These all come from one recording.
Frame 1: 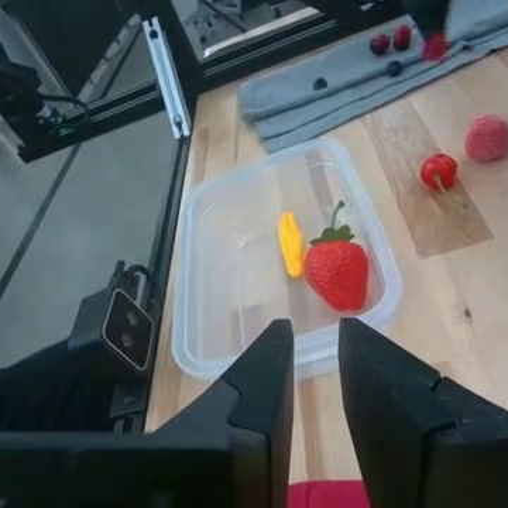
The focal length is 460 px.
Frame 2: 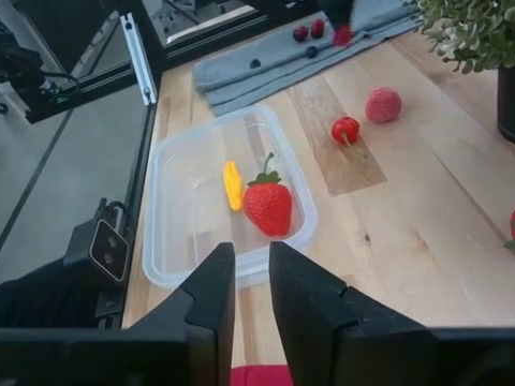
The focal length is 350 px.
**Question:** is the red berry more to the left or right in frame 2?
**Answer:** right

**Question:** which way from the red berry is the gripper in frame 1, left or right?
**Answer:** left

